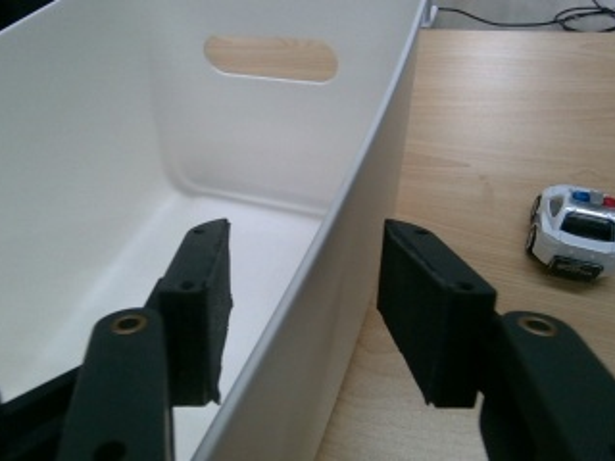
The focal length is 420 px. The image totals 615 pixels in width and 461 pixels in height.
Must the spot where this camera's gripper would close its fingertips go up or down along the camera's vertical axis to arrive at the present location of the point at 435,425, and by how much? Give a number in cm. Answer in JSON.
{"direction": "down", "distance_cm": 8.4}

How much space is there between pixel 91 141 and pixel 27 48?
59 millimetres

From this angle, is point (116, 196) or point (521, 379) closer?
point (521, 379)

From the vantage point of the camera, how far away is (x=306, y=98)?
252 mm

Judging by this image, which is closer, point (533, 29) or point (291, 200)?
point (291, 200)

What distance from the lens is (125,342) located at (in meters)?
0.062

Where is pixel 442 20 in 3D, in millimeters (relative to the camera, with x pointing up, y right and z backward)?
(897, 572, -1826)

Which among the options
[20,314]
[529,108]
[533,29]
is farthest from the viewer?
[533,29]

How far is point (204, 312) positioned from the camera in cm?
7.3

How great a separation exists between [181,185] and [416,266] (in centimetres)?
25.2

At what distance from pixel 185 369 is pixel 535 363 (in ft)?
0.187

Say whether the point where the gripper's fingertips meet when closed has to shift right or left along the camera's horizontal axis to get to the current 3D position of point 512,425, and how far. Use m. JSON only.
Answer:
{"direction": "right", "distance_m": 0.033}

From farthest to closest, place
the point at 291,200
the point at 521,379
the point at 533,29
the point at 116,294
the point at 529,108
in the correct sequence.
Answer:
the point at 533,29 > the point at 529,108 > the point at 291,200 > the point at 116,294 > the point at 521,379

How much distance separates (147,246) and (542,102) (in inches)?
12.96

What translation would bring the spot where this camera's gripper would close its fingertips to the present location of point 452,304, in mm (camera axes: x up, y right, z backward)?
(-7, 26, 38)

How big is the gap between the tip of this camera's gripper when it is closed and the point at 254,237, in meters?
0.167

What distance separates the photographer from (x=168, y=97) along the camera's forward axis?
0.277 meters

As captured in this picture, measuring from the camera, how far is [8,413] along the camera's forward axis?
5.6 cm

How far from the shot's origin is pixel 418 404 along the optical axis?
0.205 m

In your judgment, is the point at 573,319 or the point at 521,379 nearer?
the point at 521,379

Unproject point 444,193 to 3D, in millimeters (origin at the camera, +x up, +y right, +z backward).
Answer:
(26, 93, -296)

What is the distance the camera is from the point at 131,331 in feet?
0.212

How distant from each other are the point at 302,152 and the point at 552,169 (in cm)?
17.5

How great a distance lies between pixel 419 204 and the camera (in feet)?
0.954

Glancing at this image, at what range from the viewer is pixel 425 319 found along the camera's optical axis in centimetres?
8.3

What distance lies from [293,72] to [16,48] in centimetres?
27.7

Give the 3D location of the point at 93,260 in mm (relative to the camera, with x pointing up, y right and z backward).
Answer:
(-19, -133, -248)
